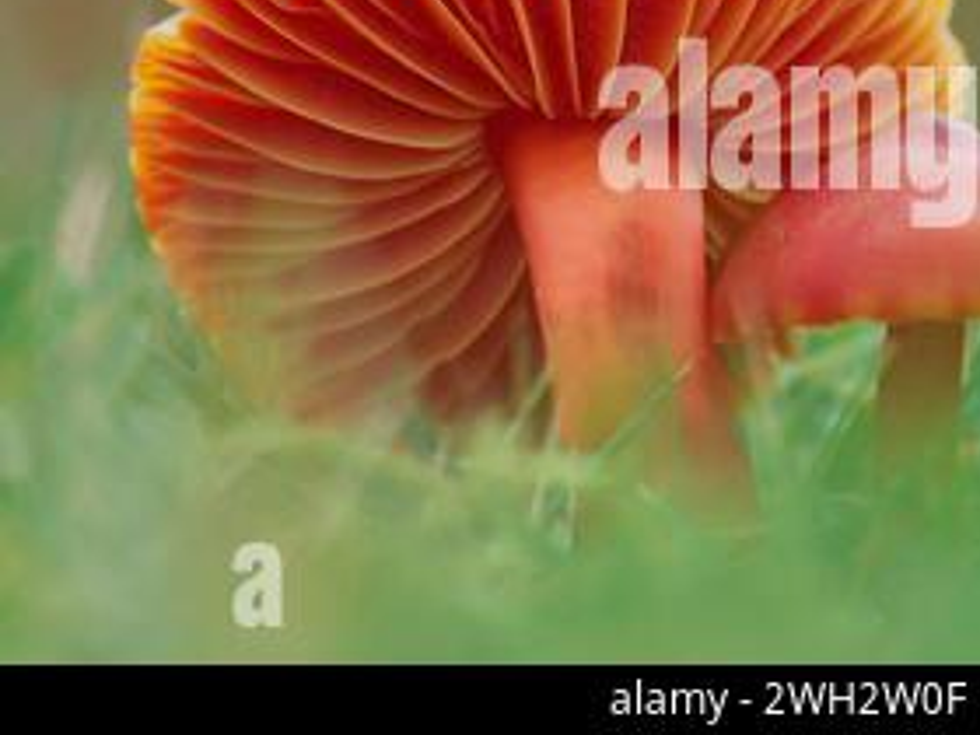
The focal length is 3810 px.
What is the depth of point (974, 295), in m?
0.246
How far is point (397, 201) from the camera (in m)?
0.295
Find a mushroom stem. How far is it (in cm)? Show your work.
Location: (617, 295)
Edges: (540, 120), (708, 467)
Size in the image = sqrt((708 - 540)^2 + (467 - 120)^2) = 386 px
Real size ≈ 2.7 cm
Distance from the camera = focal length * real size / size in the image = 3810 * 2.7 / 386 = 26.7 cm
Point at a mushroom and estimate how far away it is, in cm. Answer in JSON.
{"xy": [488, 71], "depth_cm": 27.7}
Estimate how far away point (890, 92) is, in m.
0.292
